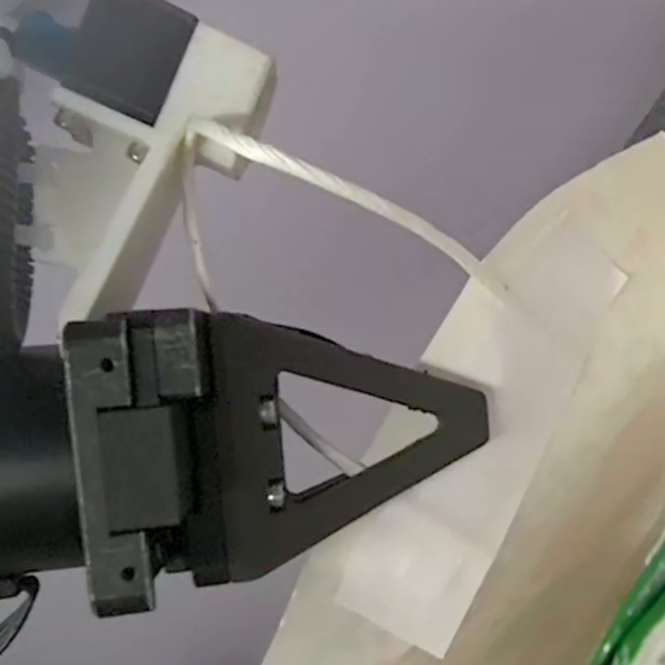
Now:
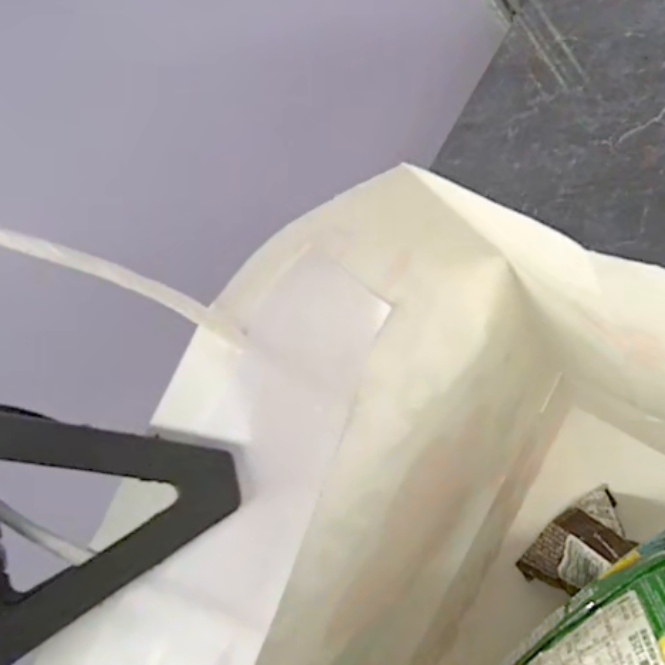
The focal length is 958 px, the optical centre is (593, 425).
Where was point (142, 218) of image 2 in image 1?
[361, 170]
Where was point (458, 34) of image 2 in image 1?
out of view
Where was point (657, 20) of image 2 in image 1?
out of view
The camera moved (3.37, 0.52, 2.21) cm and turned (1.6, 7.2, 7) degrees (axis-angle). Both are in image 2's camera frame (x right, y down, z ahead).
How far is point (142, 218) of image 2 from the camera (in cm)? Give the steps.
Same point in image 1: (361, 170)
Lens distortion: small, but non-square pixels can throw off triangulation
Depth ≈ 66.3 cm
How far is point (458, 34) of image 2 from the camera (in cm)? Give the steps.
Same point in image 1: out of view, so can't triangulate
Depth ≈ 82.7 cm
